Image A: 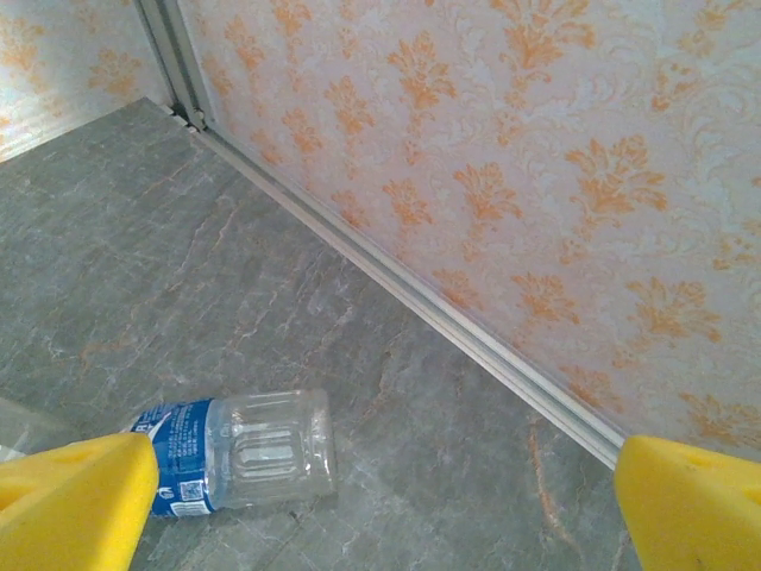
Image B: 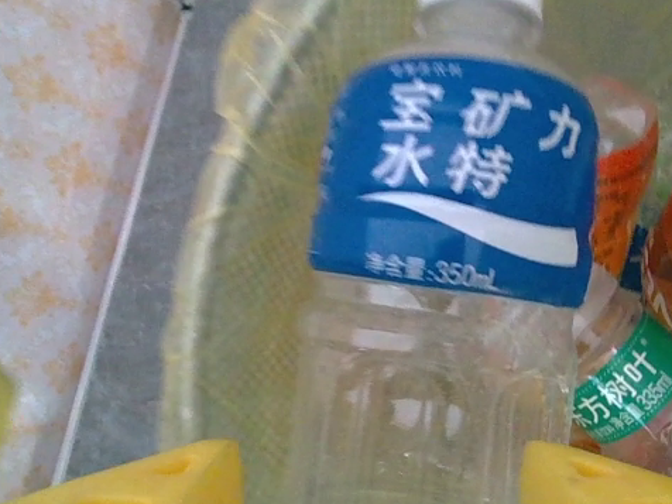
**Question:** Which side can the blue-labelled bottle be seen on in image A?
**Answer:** left

